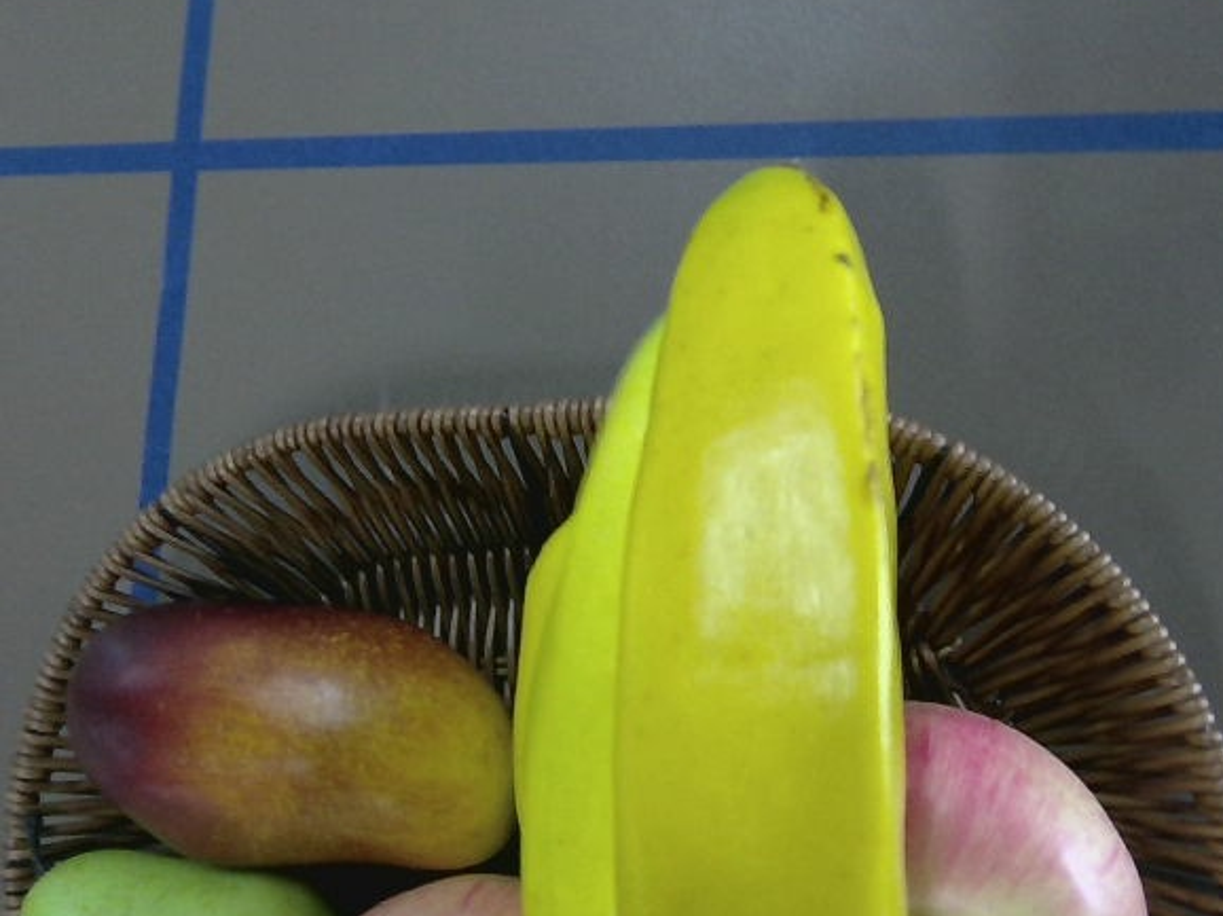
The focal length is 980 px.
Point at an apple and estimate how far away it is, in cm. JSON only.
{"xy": [1023, 876], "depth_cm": 17.8}
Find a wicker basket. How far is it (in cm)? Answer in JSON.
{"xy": [415, 513], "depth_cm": 27.9}
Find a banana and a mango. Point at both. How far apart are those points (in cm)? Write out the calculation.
Banana: pixel (758, 686), depth: about 12.1 cm
Mango: pixel (261, 733), depth: about 23.0 cm
Difference across the image: about 11.3 cm
Depth difference = 23.0 - 12.1 = 10.9 cm
Straight-line distance = sqrt(difference across the image^2 + depth difference^2) = sqrt(11.3^2 + 10.9^2) = 15.7 cm
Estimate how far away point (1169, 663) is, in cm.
20.8
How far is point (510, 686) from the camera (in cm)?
27.8
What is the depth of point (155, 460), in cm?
31.9
